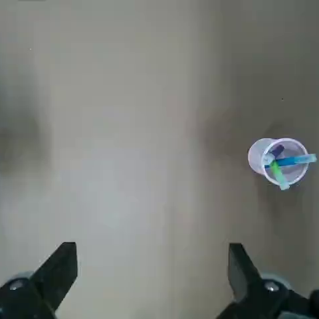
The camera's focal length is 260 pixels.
Operator: In end-effector terms, how much left/right and up/down until the tool tip points at the pen near [289, 160] (inches)? Answer in JSON. Positive means left and up.
Robot: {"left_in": -9.4, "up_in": 0.5}
Operator: Measured only along the gripper's pointing direction, how far away from the fingertips is the pen near [289, 160] (inches)? Answer in JSON.
Robot: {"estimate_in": 13.8}
